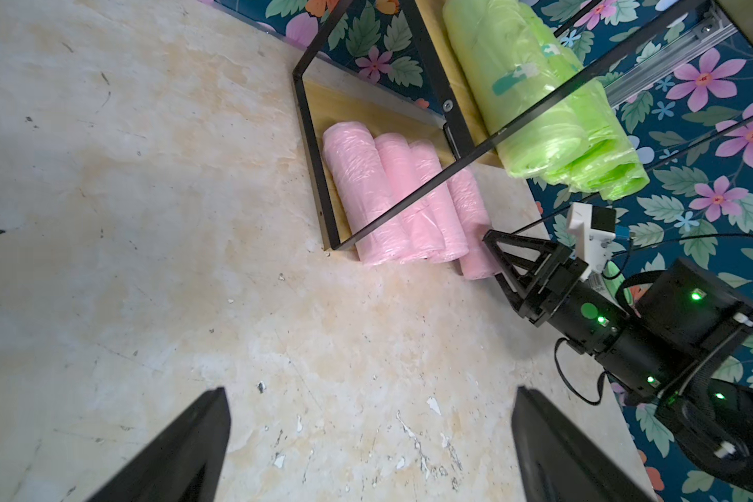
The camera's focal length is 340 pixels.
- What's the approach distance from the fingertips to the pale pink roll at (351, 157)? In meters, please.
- Measured along the approach axis, the fingertips are short of the pale pink roll at (351, 157) by 0.261 meters.
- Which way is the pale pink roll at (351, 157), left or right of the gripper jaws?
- Relative to the gripper, the pale pink roll at (351, 157) is on the left.
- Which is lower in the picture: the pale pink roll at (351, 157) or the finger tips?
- The finger tips are lower in the picture.
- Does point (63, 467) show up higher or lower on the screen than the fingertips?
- Point (63, 467) is lower in the image.
